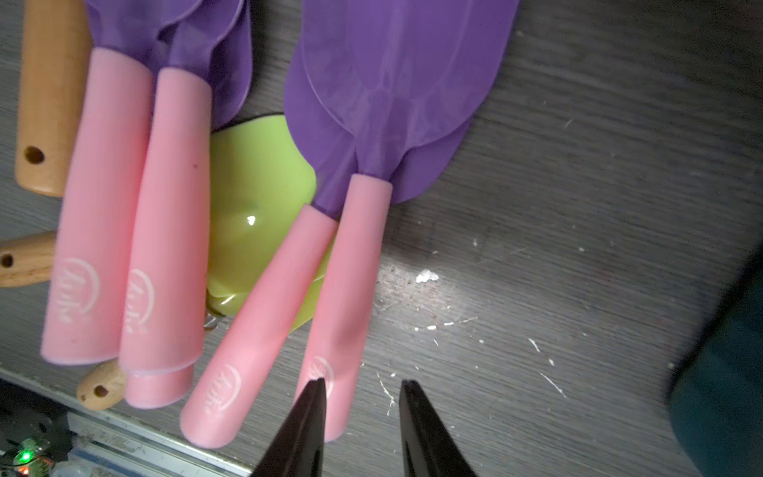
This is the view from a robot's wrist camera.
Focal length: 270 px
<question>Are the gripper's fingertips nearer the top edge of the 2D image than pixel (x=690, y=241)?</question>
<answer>no</answer>
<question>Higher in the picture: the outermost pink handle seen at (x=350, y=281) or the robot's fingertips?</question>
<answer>the outermost pink handle seen at (x=350, y=281)</answer>
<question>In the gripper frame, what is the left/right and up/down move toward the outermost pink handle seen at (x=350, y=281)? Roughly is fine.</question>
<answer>left 0.01 metres and up 0.03 metres</answer>
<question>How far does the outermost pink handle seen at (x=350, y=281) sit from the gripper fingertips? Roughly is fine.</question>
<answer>approx 0.04 metres</answer>
